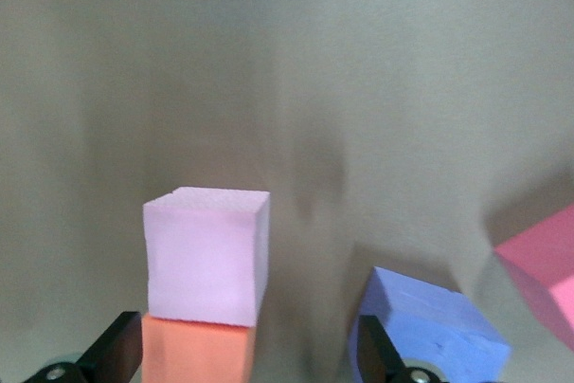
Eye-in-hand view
the purple block at (434, 325) forward offset from the fingertips along the tool axis (inches): 0.8
fingertips to the pale pink block at (206, 235) along approach axis (inches): 1.0
Hand cam up/down from the tool axis for the deep pink block at (537, 257): up
vertical error from the gripper axis to the pale pink block at (206, 235), wrist view (inches; count down as positive): -1.5
lateral move to align with the pale pink block at (206, 235) (inches; positive means left): 0.9
jaw tips to the deep pink block at (537, 257) forward along the approach axis (inches): 1.5
